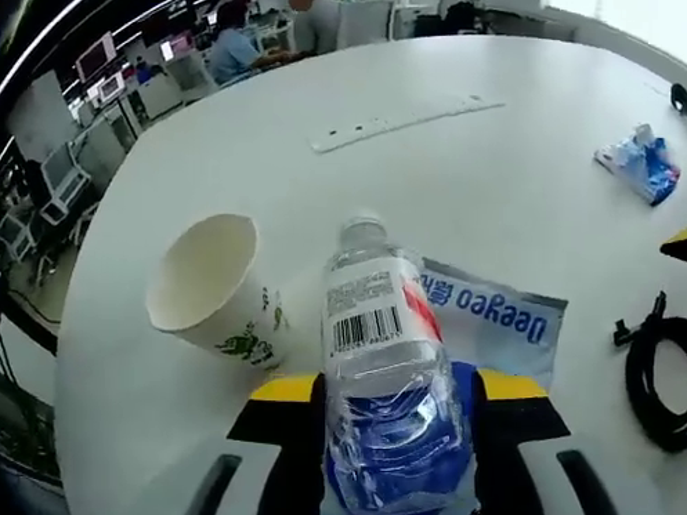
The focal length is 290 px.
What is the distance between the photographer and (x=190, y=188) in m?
0.353

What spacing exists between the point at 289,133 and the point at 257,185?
119mm

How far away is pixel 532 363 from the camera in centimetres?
13.3

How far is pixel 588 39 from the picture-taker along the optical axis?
1153 mm

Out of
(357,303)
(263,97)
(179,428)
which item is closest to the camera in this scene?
(357,303)

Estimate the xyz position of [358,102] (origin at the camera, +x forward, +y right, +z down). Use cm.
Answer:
(40.9, 1.7, -23.9)

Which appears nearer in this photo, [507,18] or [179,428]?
[179,428]

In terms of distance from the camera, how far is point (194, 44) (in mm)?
2107

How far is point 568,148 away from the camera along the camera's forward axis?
260 millimetres

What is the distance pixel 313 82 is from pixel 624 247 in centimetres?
59.8

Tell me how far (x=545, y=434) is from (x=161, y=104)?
5156mm

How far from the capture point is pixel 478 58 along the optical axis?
52.3 centimetres

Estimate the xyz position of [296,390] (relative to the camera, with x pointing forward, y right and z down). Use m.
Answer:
(0.096, -0.018, 0.047)

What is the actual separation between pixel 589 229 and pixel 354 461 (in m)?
0.252

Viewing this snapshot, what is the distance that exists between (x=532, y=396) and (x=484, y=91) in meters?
0.476

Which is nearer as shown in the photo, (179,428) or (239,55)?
(179,428)

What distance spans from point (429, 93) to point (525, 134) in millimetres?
179

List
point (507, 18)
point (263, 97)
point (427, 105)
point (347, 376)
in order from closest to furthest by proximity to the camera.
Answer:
1. point (347, 376)
2. point (427, 105)
3. point (263, 97)
4. point (507, 18)

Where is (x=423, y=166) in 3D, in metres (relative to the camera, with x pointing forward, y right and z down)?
(0.277, 0.079, -0.092)

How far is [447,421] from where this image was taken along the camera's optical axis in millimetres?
88

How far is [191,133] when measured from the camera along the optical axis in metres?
0.508

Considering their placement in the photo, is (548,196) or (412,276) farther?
(548,196)

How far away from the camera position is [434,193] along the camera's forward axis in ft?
0.813
